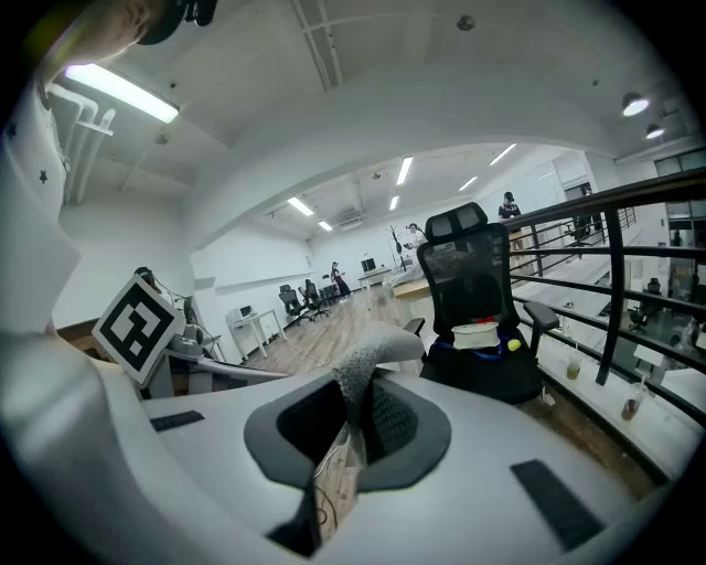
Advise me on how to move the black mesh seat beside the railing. Hold it firmly by the backrest and roll it slowly away from the railing, keeping the items on its seat from falling.
the depth at the point near (364, 363)? In m, please. 0.08 m
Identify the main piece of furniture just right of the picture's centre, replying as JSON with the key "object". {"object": "black mesh office chair"}
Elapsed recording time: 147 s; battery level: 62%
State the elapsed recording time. The elapsed recording time is 147 s.
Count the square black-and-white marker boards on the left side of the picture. There is one square black-and-white marker board.
